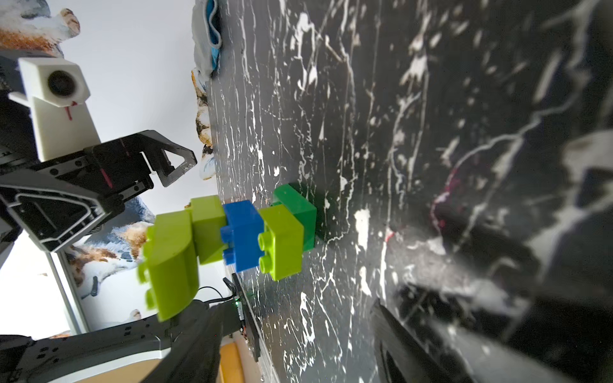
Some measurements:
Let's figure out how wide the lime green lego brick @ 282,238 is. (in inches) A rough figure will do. About 1 in across.
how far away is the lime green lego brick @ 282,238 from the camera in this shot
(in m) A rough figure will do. I'd estimate 0.12 m.
